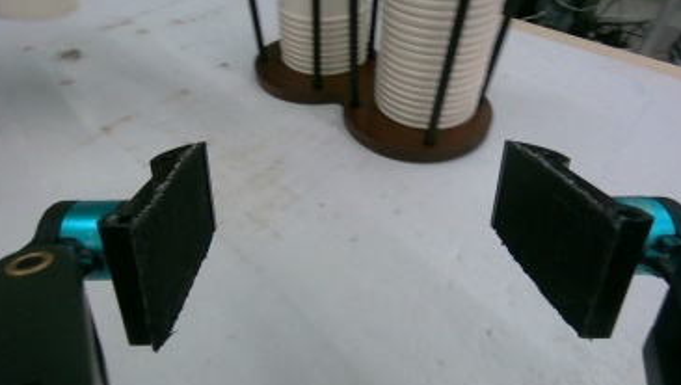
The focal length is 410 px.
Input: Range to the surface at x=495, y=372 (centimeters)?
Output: Approximately 17.4 cm
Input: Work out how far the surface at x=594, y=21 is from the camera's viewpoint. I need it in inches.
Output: Approximately 64.2 in
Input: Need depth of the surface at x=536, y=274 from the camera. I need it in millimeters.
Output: Approximately 98 mm
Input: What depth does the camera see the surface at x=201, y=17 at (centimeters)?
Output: Approximately 43.6 cm
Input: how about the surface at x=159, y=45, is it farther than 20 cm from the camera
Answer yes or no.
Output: Yes
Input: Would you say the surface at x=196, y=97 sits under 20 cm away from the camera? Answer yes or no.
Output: No
